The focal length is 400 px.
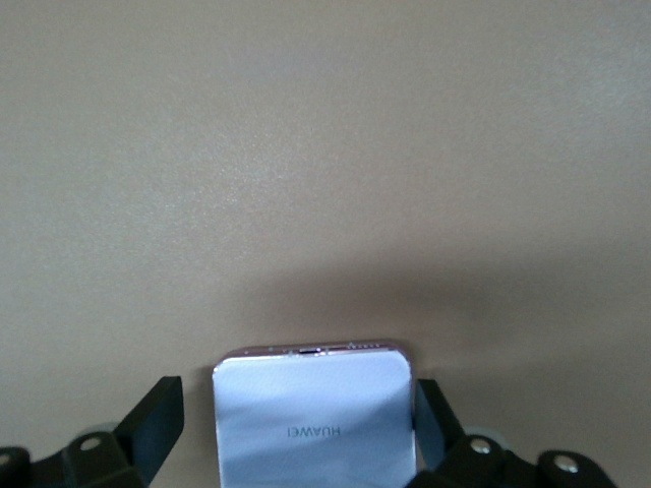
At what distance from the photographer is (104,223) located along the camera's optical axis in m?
0.163

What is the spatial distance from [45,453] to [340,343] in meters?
0.133

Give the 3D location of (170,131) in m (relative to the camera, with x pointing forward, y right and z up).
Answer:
(0.162, -0.065, 0.047)

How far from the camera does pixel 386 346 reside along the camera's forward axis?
0.487 ft

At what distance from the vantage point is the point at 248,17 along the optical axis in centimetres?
16.0

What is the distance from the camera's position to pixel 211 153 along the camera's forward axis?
161mm

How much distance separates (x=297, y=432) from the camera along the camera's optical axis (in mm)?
143

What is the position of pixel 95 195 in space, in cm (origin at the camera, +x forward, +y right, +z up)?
(16.3, -9.7, 2.1)

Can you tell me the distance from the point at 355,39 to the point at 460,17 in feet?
0.141

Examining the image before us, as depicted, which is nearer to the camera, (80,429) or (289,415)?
(289,415)

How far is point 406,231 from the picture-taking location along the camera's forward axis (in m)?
0.158

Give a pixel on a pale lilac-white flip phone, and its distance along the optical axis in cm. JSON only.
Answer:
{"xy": [316, 407], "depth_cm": 14.3}

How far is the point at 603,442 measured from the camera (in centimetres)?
15.4

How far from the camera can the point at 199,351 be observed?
0.528ft

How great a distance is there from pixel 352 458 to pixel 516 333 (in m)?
0.079

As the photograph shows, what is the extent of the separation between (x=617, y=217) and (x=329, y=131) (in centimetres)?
12.0
